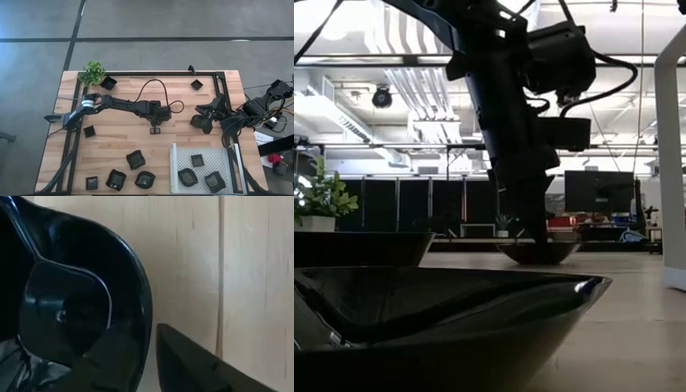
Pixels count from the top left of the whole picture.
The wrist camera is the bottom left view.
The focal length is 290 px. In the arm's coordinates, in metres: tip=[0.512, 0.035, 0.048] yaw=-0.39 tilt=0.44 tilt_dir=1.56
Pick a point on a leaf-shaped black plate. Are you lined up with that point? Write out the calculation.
Leaf-shaped black plate: at (49, 314)
Spot straight below the gripper: (148, 330)
Gap right in the picture ≈ -0.045 m
Gap up in the picture ≈ 0.006 m
Picture right, in the arm's axes = (cos(yaw), sin(yaw)) = (cos(-0.39), sin(-0.39)) = (0.925, -0.380)
Picture up, in the arm's axes = (-sin(yaw), cos(yaw)) = (0.380, 0.925)
Move = gap right · picture right + gap up · picture up = -0.045 · (0.925, -0.380) + 0.006 · (0.380, 0.925) = (-0.039, 0.023) m
Goal = tip + move = (0.512, 0.035) + (-0.039, 0.023) = (0.473, 0.058) m
Distance to move = √((-0.039)² + 0.023²) = 0.045 m
Lined up (within 0.02 m)? 0.045 ≥ 0.02, so no
